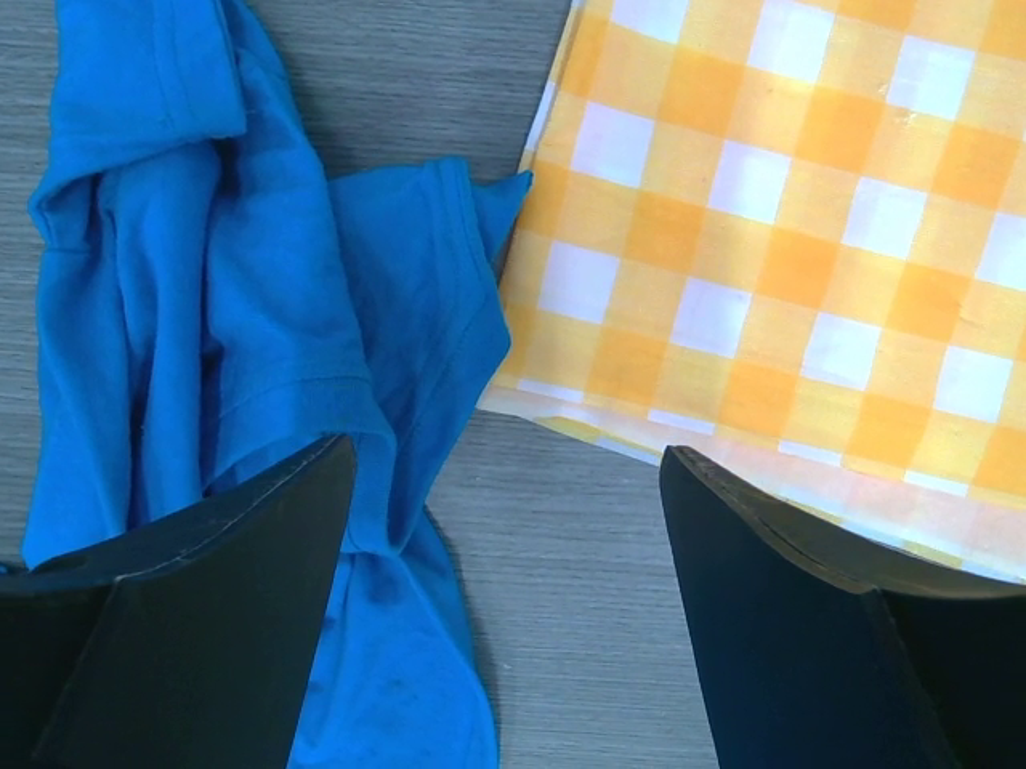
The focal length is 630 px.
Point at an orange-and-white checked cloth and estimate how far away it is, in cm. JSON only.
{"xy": [767, 265], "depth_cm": 23.1}
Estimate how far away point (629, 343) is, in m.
0.234
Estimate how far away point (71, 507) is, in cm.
18.2
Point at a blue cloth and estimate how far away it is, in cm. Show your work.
Location: (241, 308)
Opposite edges: (40, 372), (478, 395)
Size in pixels = √((478 − 40)² + (395 − 372)²) = 439 px
Physical size ≈ 13.4 cm
Distance from the camera = focal length × physical size ÷ size in pixels = 630 × 13.4 ÷ 439 = 19.2 cm
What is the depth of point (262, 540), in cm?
9.8
